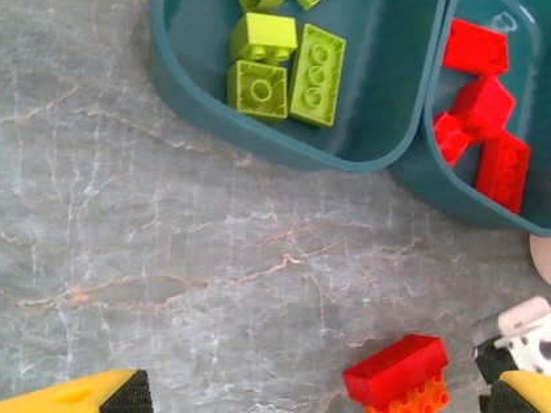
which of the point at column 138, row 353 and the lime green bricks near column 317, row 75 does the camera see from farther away the lime green bricks near column 317, row 75
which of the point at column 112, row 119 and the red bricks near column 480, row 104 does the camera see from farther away the red bricks near column 480, row 104
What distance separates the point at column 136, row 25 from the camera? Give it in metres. 0.309 m
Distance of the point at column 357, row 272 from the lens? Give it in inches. 13.9 in
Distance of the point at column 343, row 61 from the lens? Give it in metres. 0.365 m
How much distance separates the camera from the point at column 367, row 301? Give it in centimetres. 35.3 cm
